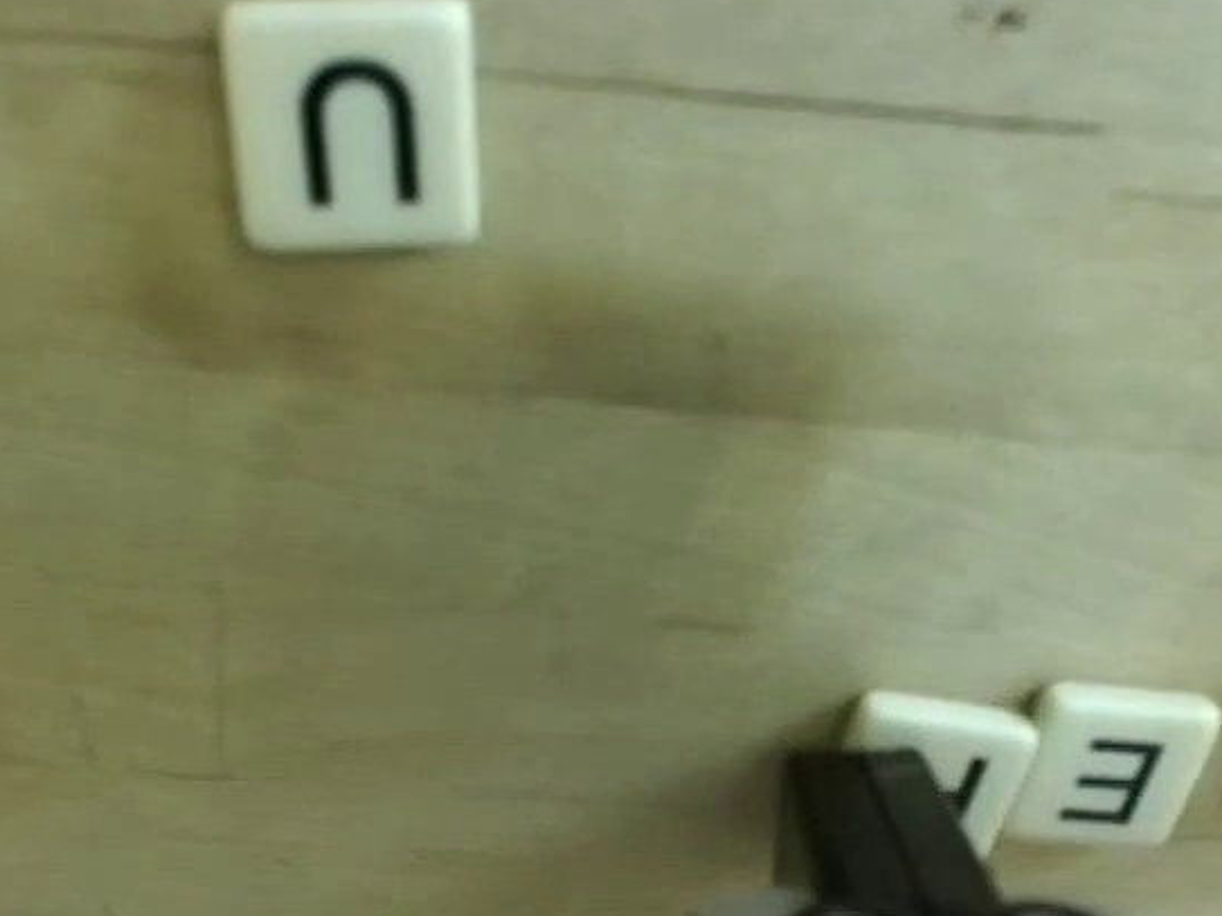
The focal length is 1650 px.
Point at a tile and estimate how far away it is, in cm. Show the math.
Position in the image: (349, 66)
Endpoints: (229, 127), (476, 117)
Span in the image = √((476 − 229)² + (127 − 117)²) = 247 px
Real span ≈ 1.9 cm
Distance from the camera = focal length × real span ÷ span in the image = 1650 × 1.9 ÷ 247 = 12.7 cm
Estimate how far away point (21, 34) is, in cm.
12.6
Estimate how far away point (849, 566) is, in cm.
15.9
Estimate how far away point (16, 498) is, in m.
0.150
